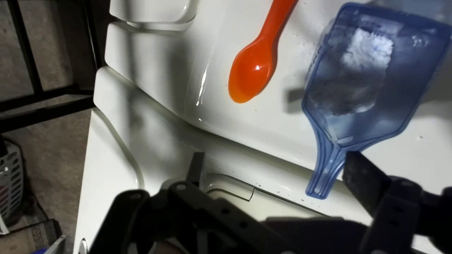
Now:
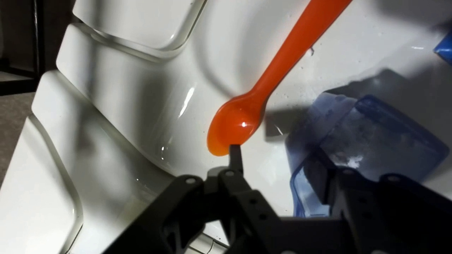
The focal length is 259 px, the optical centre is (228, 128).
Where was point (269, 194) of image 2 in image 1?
[299, 136]
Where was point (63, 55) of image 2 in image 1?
[108, 51]
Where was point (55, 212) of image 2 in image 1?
[123, 182]
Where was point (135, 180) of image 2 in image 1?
[180, 142]
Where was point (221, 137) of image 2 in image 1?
[240, 85]
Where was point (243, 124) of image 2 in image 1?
[257, 67]
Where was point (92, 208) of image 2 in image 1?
[149, 172]
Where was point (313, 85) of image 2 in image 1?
[319, 18]
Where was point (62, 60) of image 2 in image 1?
[108, 55]
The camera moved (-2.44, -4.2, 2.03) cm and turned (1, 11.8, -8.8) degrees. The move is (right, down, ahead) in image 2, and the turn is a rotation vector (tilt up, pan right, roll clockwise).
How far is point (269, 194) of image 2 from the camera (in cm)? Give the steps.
Same point in image 1: (299, 136)
Lens distortion: small
Without the rotation = (299, 136) rotated by (-1, -11.8, 8.8) degrees = (242, 147)
Parallax in y = 147 - 194 = -47 px
Pixels from centre = 147 - 128 = 19 px
Depth = (focal length * move down - pixels from centre * move ahead) / parallax = (259 * (-4.2) - 19 * 2.03) / (-47) = (-1087.8 - 38.57) / (-47) = -1126.37 / (-47) = 24.0 cm
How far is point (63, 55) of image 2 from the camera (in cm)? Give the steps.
Same point in image 1: (108, 51)
Lens distortion: small
Without the rotation = (108, 51) rotated by (-1, -11.8, 8.8) degrees = (52, 23)
Parallax in y = 23 - 55 = -32 px
Pixels from centre = 23 - 128 = -105 px
Depth = (focal length * move down - pixels from centre * move ahead) / parallax = (259 * (-4.2) - (-105) * 2.03) / (-32) = (-1087.8 - (-213.15)) / (-32) = -874.65 / (-32) = 27.3 cm
